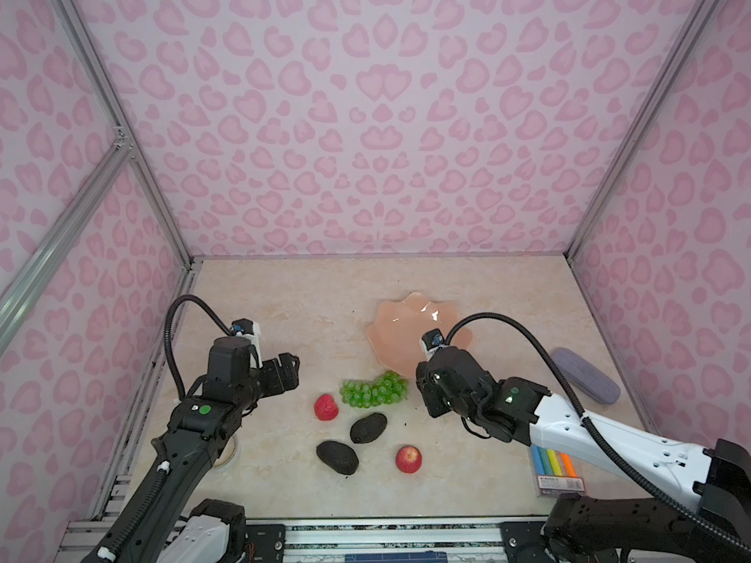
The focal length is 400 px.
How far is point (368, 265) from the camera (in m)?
1.218
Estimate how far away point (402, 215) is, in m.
1.160
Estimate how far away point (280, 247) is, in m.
1.248
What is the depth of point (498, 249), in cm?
126.5
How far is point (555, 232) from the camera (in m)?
1.207
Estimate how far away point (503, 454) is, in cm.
85.9
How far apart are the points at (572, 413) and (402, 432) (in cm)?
44.2
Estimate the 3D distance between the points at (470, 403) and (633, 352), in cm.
65.9
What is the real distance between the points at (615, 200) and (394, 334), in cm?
68.1
